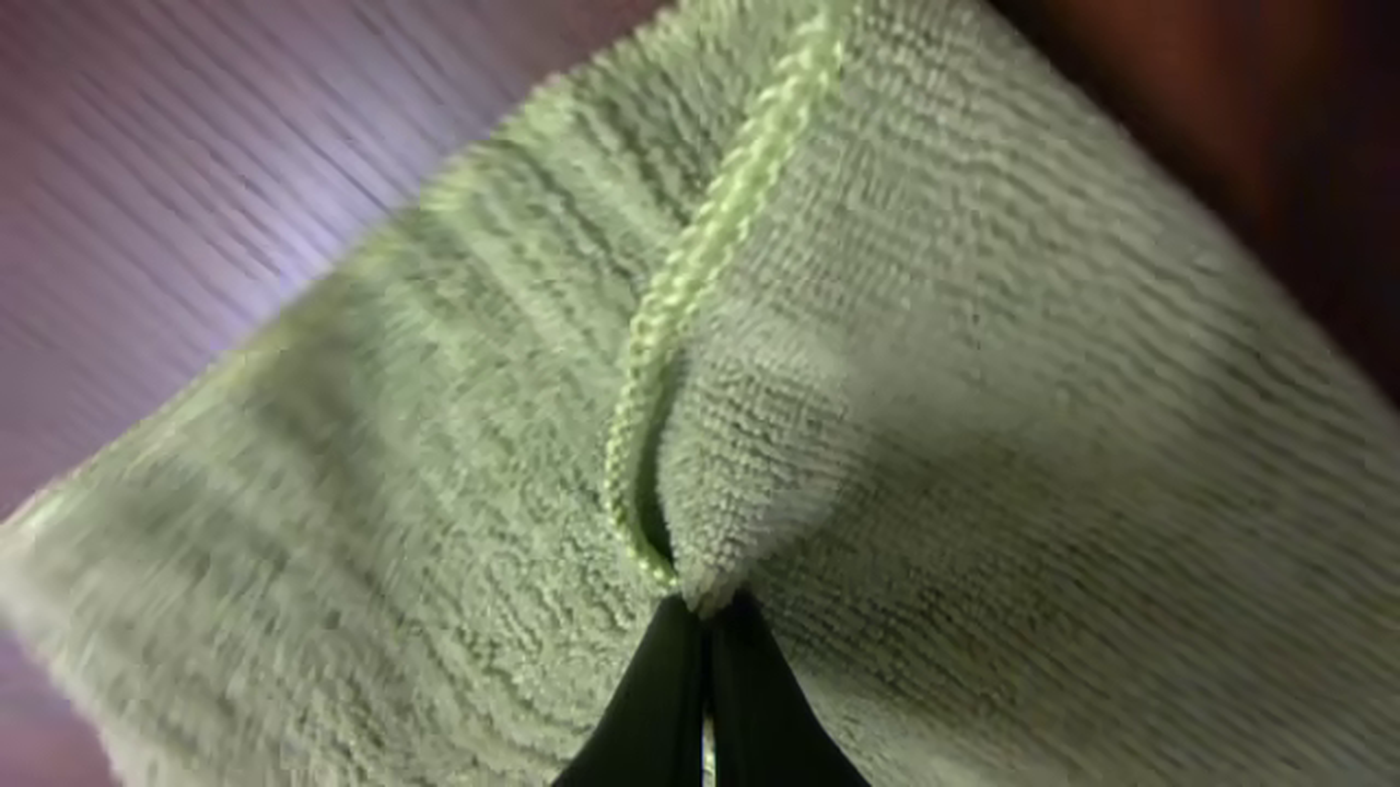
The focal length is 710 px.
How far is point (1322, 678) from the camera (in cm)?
9.7
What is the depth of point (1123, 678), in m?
0.10
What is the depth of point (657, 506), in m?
0.10
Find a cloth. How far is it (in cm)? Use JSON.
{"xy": [1022, 447], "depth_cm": 8.9}
